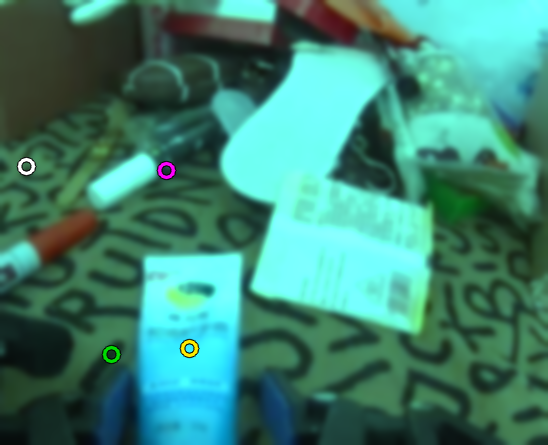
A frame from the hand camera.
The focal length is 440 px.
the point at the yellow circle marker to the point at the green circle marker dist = 5 centimeters
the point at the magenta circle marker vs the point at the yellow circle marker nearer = The point at the yellow circle marker
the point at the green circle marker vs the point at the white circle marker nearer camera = The point at the green circle marker
